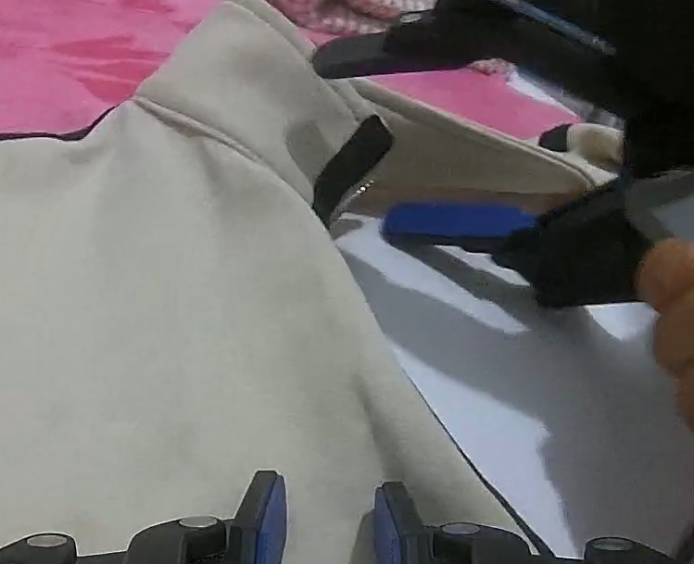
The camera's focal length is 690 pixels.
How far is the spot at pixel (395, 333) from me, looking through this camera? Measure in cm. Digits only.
22.5
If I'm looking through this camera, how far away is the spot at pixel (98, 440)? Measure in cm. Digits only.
14.0
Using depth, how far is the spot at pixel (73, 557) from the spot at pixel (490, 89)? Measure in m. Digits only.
0.563
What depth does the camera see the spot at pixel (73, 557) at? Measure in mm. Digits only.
90
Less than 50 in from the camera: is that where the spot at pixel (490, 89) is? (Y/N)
Y.
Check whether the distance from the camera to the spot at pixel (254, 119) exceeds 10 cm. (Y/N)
Y.
